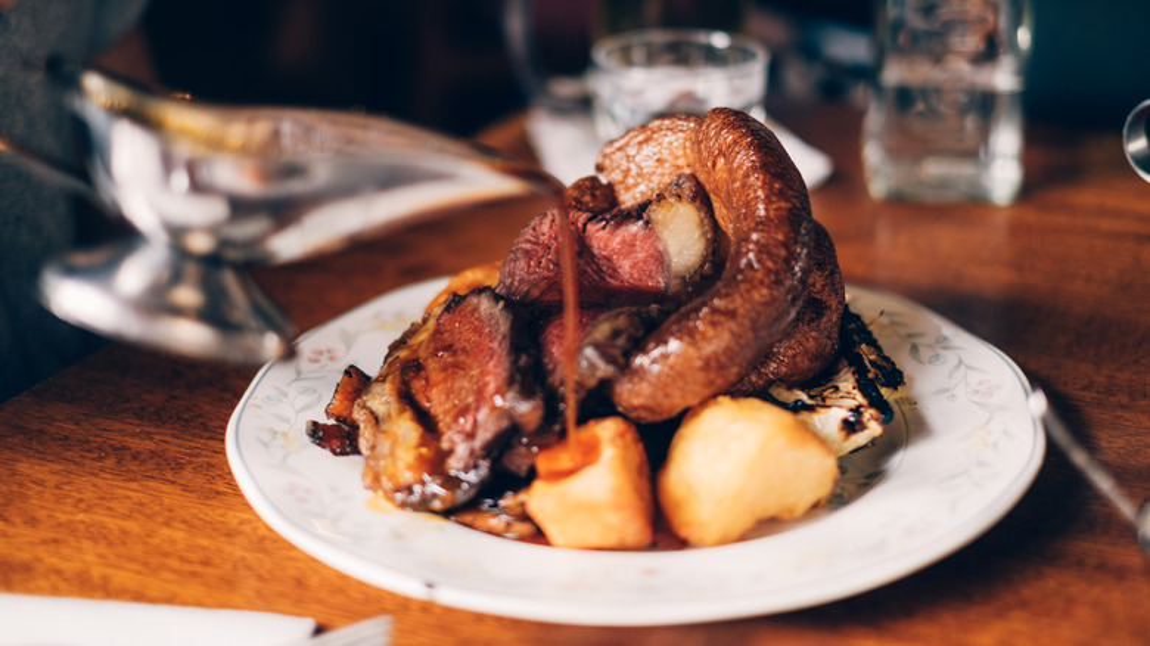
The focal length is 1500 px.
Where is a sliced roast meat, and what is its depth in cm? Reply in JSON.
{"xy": [450, 403], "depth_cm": 48.4}
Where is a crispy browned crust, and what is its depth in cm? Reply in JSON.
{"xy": [748, 267], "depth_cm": 46.3}
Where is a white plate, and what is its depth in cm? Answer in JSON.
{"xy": [752, 575], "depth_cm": 42.3}
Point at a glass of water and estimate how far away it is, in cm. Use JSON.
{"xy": [674, 75], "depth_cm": 77.1}
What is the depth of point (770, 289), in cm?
46.0
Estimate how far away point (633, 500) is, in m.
0.444
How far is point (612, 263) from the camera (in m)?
0.520
